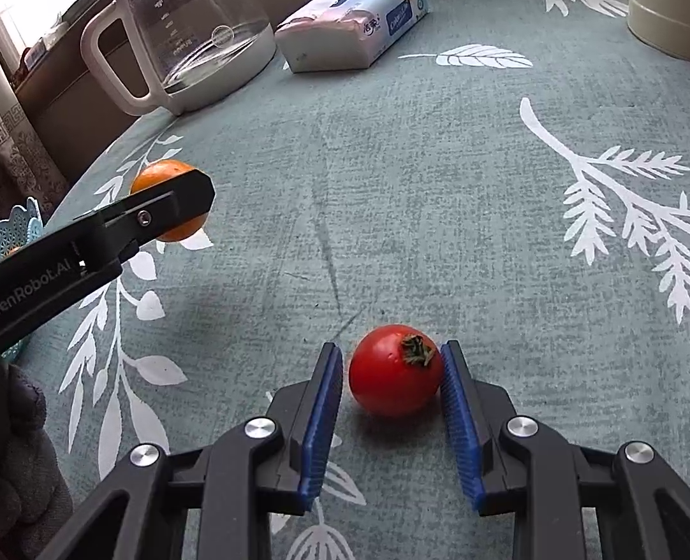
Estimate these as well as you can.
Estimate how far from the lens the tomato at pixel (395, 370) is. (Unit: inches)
roughly 4.2 in
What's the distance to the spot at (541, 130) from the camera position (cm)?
roughly 16.5 cm
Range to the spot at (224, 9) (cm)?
roughly 32.2 cm
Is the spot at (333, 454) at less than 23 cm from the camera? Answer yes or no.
yes
